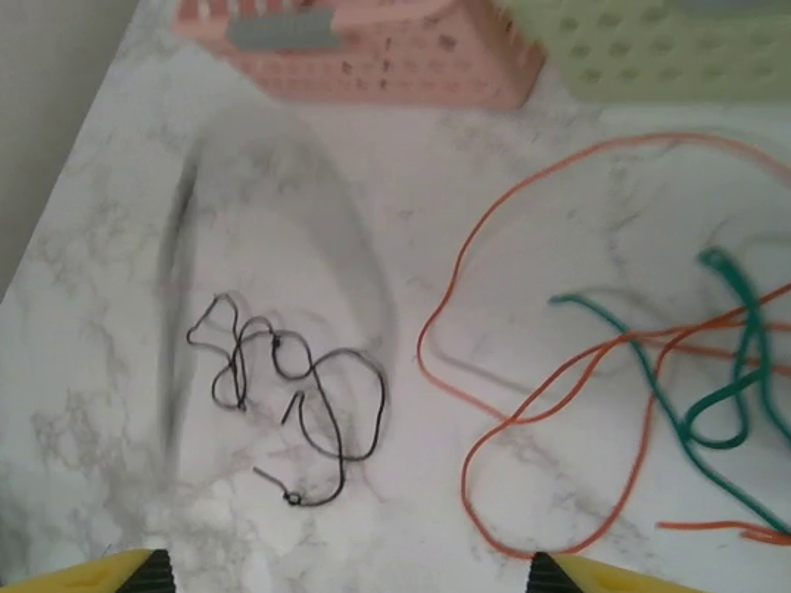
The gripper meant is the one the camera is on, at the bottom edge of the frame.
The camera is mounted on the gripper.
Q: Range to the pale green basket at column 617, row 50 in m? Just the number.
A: 0.213
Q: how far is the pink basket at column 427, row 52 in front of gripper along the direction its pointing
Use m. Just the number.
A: 0.222
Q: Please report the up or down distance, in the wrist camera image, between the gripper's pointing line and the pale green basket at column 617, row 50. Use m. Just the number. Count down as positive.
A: -0.082
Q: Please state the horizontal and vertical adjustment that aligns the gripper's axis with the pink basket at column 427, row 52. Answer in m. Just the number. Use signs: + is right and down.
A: (0.033, -0.083)
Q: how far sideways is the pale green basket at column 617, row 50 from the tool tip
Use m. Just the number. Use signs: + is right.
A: 0.098
